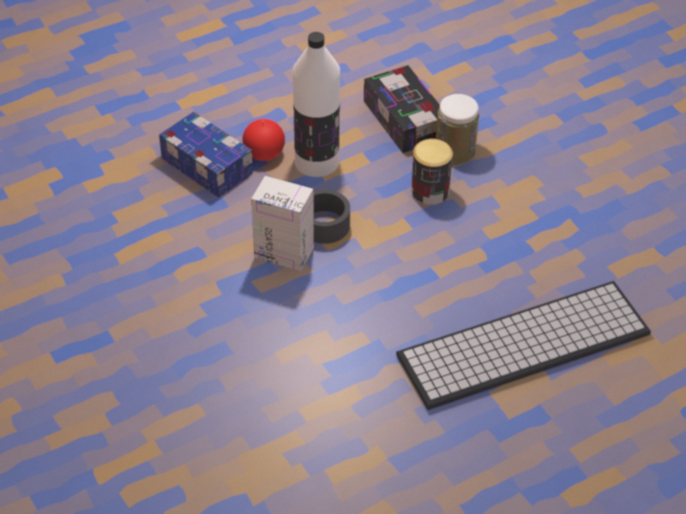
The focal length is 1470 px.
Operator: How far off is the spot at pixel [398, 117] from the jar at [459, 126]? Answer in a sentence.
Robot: The Euclidean distance from the jar at [459, 126] to the spot at pixel [398, 117] measures 14cm.
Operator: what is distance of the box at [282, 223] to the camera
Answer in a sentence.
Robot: The camera is separated from the box at [282, 223] by 261cm.
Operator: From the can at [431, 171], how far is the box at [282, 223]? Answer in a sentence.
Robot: Going straight from the can at [431, 171] to the box at [282, 223] covers 32cm.
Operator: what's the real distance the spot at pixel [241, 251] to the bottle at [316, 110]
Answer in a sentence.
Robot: Taking depth into account, the spot at pixel [241, 251] and the bottle at [316, 110] are 30cm apart.
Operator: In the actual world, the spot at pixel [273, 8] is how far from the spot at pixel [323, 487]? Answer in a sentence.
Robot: The estimated distance from the spot at pixel [323, 487] to the spot at pixel [273, 8] is 126cm.
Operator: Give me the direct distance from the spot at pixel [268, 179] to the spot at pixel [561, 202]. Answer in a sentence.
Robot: The straight-line distance between the spot at pixel [268, 179] and the spot at pixel [561, 202] is 58cm.
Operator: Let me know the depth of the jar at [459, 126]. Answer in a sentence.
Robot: By my estimate, the jar at [459, 126] is 281cm from the camera.
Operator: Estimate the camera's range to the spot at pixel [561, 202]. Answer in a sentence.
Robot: In camera coordinates, the spot at pixel [561, 202] has a depth of 281cm.
